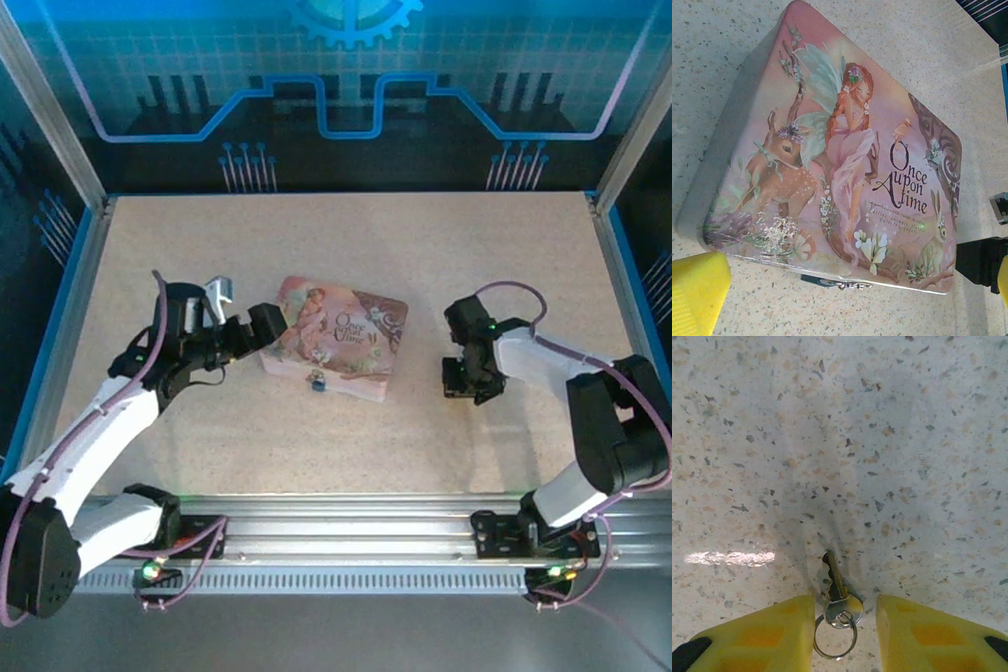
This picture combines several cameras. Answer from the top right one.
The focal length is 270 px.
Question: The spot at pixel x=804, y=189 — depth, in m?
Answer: approx. 0.175 metres

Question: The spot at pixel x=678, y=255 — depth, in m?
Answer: approx. 0.203 metres

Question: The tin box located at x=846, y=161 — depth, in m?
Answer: approx. 0.201 metres

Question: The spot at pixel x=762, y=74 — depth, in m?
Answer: approx. 0.169 metres

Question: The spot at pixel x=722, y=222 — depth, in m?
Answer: approx. 0.141 metres

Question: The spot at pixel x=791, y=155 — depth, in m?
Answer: approx. 0.172 metres

